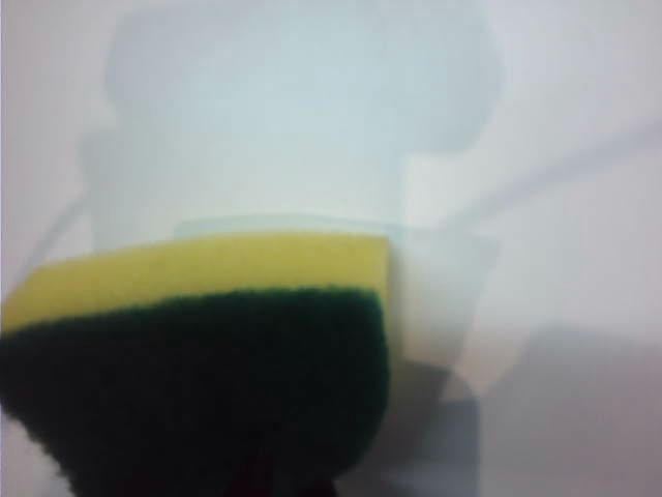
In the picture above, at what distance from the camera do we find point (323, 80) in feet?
0.30

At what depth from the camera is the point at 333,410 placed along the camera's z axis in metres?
0.09

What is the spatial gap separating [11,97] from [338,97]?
0.302ft

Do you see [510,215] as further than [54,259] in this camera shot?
No

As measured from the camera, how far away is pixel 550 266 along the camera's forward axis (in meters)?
0.08

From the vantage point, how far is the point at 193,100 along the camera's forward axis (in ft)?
0.34

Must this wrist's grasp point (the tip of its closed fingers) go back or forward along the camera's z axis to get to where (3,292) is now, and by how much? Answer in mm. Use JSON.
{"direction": "forward", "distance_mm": 38}

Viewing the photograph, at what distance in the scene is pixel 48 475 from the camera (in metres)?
0.14

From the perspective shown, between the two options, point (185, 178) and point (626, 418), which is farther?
point (185, 178)

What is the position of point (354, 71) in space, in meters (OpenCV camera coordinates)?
(0.003, -0.033, 0.089)

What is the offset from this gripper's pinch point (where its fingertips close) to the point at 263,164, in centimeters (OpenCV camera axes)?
(-0.6, -5.4, 0.2)

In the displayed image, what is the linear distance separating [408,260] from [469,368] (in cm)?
2.3

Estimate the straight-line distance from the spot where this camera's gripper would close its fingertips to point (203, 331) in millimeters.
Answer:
27

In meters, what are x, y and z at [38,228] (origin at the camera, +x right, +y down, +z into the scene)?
(-0.079, -0.005, 0.125)

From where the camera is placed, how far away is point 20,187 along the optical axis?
0.13m

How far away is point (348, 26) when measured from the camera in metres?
0.09

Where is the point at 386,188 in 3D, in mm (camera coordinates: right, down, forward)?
(9, -11, 89)

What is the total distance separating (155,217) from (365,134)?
0.178 feet

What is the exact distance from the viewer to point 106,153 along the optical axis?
4.47 inches

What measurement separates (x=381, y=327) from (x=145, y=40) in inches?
3.20

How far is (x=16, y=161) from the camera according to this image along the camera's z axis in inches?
4.94

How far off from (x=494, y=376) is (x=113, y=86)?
0.10 meters

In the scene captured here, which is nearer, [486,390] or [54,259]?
[486,390]

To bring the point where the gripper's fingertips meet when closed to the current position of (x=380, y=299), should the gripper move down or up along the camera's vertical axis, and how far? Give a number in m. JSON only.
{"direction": "up", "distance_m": 0.027}

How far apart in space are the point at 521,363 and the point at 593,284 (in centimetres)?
1.8
